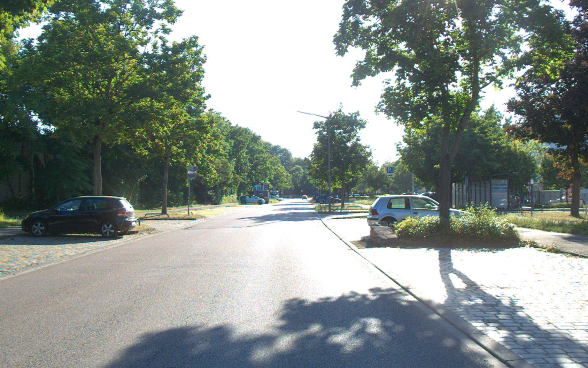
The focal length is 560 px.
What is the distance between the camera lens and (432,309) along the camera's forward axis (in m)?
7.88

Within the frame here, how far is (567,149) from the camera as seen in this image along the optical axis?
32589 mm

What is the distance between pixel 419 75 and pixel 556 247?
19.1 feet

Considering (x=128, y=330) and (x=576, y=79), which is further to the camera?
(x=576, y=79)

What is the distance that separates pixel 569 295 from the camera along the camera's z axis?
8.55 meters

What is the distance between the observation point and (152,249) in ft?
55.4

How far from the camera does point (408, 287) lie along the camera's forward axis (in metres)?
9.50

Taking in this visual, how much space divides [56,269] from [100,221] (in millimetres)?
8185

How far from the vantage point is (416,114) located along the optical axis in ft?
57.6

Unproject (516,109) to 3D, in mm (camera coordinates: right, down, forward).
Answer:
(12693, -4023, 32320)

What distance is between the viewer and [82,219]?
20511mm

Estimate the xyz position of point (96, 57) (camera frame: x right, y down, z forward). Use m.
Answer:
(-7.73, -4.73, 21.93)

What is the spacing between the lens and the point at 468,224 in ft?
55.7

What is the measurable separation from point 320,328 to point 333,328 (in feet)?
0.56

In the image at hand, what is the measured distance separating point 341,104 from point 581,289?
171 feet

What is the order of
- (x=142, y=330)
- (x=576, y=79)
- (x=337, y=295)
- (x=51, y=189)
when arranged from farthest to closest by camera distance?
(x=51, y=189) → (x=576, y=79) → (x=337, y=295) → (x=142, y=330)

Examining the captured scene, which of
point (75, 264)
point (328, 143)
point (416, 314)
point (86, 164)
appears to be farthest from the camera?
point (328, 143)

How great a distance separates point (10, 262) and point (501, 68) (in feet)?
49.3

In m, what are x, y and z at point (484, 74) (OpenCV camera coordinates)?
(6.78, -3.71, 20.18)

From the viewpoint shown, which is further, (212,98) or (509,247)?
(212,98)

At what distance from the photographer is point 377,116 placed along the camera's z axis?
18.4 m

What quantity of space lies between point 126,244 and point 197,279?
9.97 m

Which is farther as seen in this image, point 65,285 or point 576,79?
point 576,79
